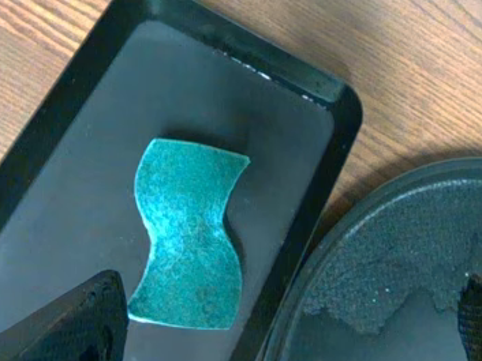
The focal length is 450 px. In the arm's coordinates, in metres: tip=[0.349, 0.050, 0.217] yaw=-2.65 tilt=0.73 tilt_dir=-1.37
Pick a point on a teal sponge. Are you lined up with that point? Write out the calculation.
Teal sponge: at (189, 236)
Spot straight below the gripper: (215, 264)
Gap right in the image ~ -0.018 m
Gap up in the image ~ 0.017 m
Image right, in the arm's axes = (cos(yaw), sin(yaw)) = (cos(-2.65), sin(-2.65)) = (-0.882, -0.472)
Image up, in the arm's axes = (-sin(yaw), cos(yaw)) = (0.472, -0.882)
Move = gap right * image right + gap up * image up = -0.018 * (-0.882, -0.472) + 0.017 * (0.472, -0.882) = (0.024, -0.006) m
Goal = tip + move = (0.349, 0.050) + (0.024, -0.006) = (0.373, 0.044) m
Distance to move = sqrt(0.024**2 + (-0.006)**2) = 0.025 m
Lined up (within 0.02 m)? 0.025 >= 0.02, so no
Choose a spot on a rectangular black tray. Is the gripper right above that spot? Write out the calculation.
Rectangular black tray: at (60, 168)
Spot straight below the gripper: (215, 264)
Gap right in the image ~ -0.104 m
Gap up in the image ~ 0.062 m
Image right, in the arm's axes = (cos(yaw), sin(yaw)) = (cos(-2.65), sin(-2.65)) = (-0.882, -0.472)
Image up, in the arm's axes = (-sin(yaw), cos(yaw)) = (0.472, -0.882)
Move = gap right * image right + gap up * image up = -0.104 * (-0.882, -0.472) + 0.062 * (0.472, -0.882) = (0.121, -0.006) m
Goal = tip + move = (0.349, 0.050) + (0.121, -0.006) = (0.470, 0.044) m
Distance to move = sqrt(0.121**2 + (-0.006)**2) = 0.121 m
Lined up (within 0.02 m)? 0.121 >= 0.02, so no
